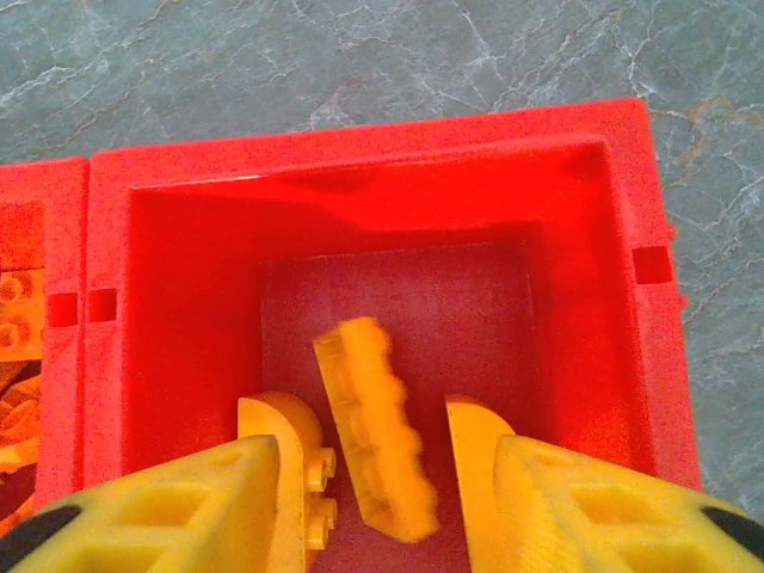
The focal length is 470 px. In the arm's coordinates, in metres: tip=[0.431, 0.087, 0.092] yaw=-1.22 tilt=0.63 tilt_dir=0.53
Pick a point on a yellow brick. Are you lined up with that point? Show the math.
Yellow brick: pixel (364, 407)
Going straight down, the gripper lands at: (406, 429)
Error right in the image ~ -0.013 m
Error up in the image ~ 0.006 m
Image right, in the arm's axes = (cos(yaw), sin(yaw)) = (cos(-1.22), sin(-1.22)) = (0.344, -0.939)
Image up, in the arm's axes = (-sin(yaw), cos(yaw)) = (0.939, 0.344)
Move = error right * image right + error up * image up = -0.013 * (0.344, -0.939) + 0.006 * (0.939, 0.344) = (0.001, 0.014) m
Goal = tip + move = (0.431, 0.087) + (0.001, 0.014) = (0.432, 0.101) m
Distance to move = sqrt(0.001**2 + 0.014**2) = 0.014 m
Lined up (within 0.02 m)? 0.014 < 0.02, so yes
